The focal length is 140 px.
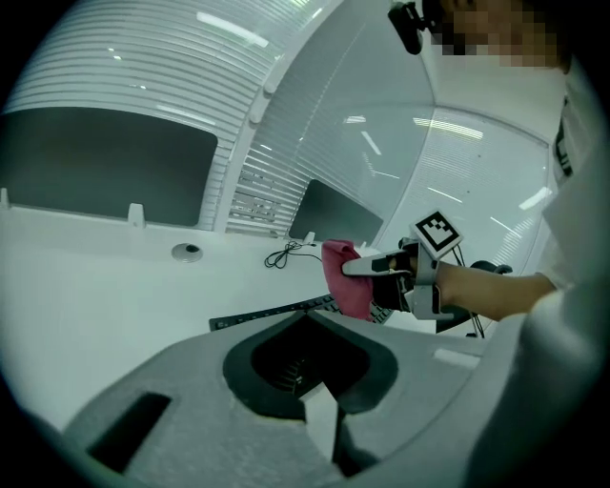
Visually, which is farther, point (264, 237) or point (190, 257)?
point (264, 237)

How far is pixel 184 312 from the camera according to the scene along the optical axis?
0.159 meters

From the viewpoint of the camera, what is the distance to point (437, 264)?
151 mm

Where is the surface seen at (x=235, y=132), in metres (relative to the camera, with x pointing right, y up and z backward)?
(-0.189, 0.297, -0.314)

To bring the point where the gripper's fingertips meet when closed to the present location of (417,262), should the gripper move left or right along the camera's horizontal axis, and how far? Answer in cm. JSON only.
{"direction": "right", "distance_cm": 14.5}

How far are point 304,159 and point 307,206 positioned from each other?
170mm

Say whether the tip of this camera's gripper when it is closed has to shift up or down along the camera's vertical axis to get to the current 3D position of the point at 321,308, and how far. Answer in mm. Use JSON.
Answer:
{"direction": "down", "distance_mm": 73}

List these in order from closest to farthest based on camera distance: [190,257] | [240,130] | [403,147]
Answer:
1. [190,257]
2. [240,130]
3. [403,147]

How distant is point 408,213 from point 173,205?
1.436 meters

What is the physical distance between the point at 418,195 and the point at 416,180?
0.143 m

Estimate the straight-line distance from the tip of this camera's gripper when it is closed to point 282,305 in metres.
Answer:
0.174

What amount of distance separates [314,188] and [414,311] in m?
0.460

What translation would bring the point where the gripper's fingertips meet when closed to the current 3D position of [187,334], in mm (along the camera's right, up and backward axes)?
(-161, -66, -26)

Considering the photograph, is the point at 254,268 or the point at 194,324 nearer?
the point at 194,324

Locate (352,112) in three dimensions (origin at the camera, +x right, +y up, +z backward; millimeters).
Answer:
(192, 534, -460)

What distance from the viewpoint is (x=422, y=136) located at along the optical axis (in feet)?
2.878

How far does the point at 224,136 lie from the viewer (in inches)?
11.90

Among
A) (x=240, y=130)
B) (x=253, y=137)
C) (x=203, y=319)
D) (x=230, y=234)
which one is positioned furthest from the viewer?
(x=230, y=234)

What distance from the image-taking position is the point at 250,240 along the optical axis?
0.445 metres

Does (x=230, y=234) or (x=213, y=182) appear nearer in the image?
(x=213, y=182)

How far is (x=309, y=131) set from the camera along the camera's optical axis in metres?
0.420

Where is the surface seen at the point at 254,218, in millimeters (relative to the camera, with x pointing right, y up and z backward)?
(-170, 78, -466)

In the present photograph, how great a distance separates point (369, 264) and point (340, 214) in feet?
1.595

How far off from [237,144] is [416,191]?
132.9 centimetres

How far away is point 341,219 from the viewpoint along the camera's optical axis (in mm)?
687

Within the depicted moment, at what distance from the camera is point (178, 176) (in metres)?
0.248

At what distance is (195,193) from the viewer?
0.293 metres
